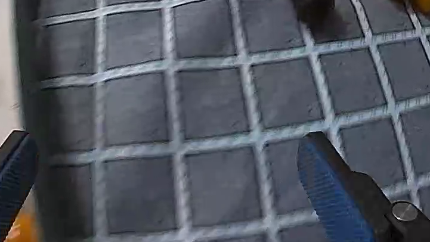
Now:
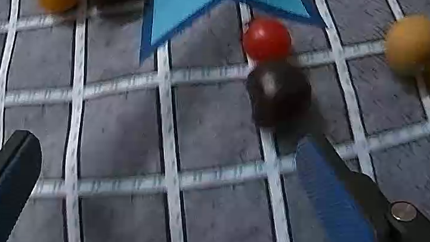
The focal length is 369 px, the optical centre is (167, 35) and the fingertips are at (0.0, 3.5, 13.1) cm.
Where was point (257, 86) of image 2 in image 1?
out of view
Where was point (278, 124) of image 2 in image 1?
[313, 23]
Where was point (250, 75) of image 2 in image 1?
out of view
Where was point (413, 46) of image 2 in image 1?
out of view
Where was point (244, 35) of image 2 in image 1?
out of view
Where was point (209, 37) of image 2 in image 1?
out of view
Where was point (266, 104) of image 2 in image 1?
[306, 5]
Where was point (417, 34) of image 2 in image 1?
out of view
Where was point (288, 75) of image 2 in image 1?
out of view
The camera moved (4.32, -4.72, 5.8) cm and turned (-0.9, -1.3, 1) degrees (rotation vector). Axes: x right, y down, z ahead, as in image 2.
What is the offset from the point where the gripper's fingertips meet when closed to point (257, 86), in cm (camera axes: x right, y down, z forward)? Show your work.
Match in image 1: out of view, so can't triangulate
Depth ≈ 13.2 cm
Right of the camera = (x - centre x) · depth / focal length = (257 - 167) · 13.2 / 369 = 3.2 cm
Down from the camera = (y - centre y) · depth / focal length = (86 - 35) · 13.2 / 369 = 1.8 cm
Offset = (right, down, depth) - fingertips = (3.2, 1.8, 13.2) - (0.0, 3.5, 13.1) = (3.2, -1.7, 0.1) cm
If I closed now, would that point be between the fingertips? maybe
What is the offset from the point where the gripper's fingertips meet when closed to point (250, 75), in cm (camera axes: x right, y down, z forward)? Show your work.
Match in image 1: out of view, so can't triangulate
Depth ≈ 13.8 cm
Right of the camera = (x - centre x) · depth / focal length = (250 - 167) · 13.8 / 369 = 3.1 cm
Down from the camera = (y - centre y) · depth / focal length = (75 - 35) · 13.8 / 369 = 1.5 cm
Offset = (right, down, depth) - fingertips = (3.1, 1.5, 13.8) - (0.0, 3.5, 13.1) = (3.1, -2.0, 0.7) cm
If I closed now, would that point be between the fingertips? maybe
